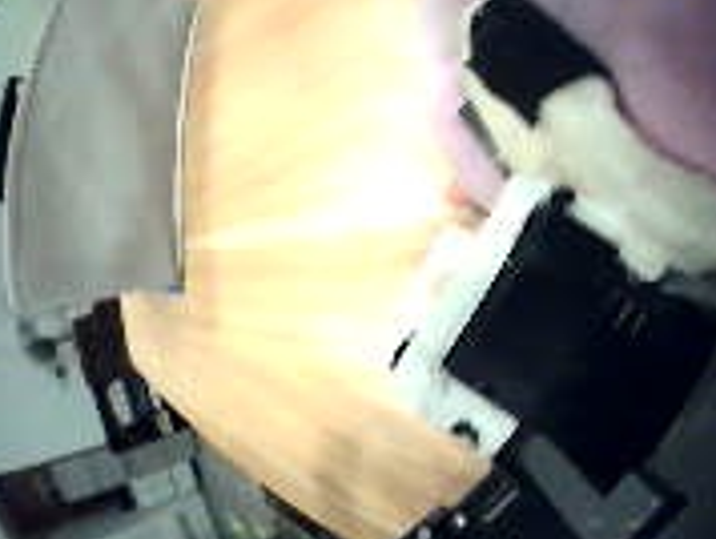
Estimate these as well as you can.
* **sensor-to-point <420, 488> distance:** 12.8 cm
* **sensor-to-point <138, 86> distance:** 21.9 cm
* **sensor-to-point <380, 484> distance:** 14.3 cm
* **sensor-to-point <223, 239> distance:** 21.8 cm
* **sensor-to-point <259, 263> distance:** 19.0 cm
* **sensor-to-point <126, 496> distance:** 199.0 cm
